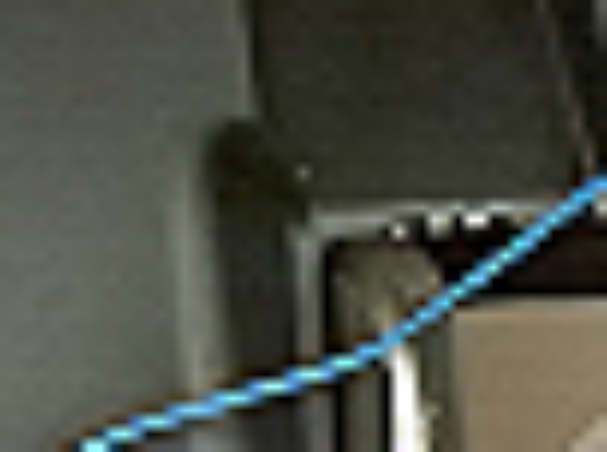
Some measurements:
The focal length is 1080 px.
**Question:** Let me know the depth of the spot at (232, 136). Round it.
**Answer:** Approx. 45cm

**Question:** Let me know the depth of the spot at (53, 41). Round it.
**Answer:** Approx. 44cm

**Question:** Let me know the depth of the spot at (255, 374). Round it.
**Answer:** Approx. 41cm

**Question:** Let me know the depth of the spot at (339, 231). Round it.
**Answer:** Approx. 47cm

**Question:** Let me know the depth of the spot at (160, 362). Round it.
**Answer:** Approx. 42cm

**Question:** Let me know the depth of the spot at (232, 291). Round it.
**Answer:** Approx. 42cm

